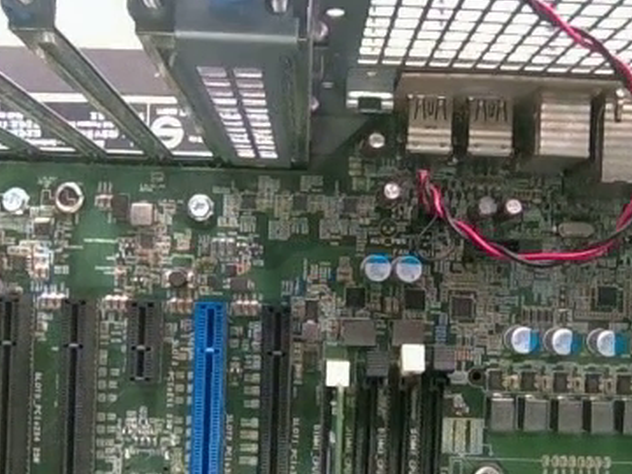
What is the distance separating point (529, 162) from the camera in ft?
0.684

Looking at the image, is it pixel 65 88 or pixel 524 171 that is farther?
pixel 524 171

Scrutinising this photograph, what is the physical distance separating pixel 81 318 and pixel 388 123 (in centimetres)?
11.2

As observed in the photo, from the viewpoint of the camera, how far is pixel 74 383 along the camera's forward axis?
0.680 feet

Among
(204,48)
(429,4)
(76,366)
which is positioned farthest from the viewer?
(76,366)

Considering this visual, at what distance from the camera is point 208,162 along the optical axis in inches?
8.65

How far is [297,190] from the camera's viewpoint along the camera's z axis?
0.223m

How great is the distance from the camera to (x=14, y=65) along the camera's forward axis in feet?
0.444

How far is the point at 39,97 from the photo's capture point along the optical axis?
0.513 feet

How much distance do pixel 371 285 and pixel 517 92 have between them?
7.2cm

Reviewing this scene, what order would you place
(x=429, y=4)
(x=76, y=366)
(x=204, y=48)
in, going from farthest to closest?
(x=76, y=366), (x=429, y=4), (x=204, y=48)

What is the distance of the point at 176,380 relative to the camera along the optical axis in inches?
8.52

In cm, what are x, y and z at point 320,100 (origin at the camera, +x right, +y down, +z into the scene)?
(0.1, -4.1, 21.2)

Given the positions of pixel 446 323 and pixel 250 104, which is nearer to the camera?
pixel 250 104

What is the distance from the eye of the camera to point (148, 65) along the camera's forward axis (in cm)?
13.4

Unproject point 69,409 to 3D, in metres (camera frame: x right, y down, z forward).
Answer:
(-0.075, 0.053, 0.206)

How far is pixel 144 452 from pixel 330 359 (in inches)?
2.61

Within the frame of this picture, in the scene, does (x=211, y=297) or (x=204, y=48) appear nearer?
(x=204, y=48)

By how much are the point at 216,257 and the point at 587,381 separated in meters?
0.124

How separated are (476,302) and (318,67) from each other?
92 mm

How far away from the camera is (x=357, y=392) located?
21.5 cm

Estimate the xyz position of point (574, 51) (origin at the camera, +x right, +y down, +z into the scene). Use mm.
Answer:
(63, -45, 174)

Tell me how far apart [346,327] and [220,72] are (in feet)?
0.344
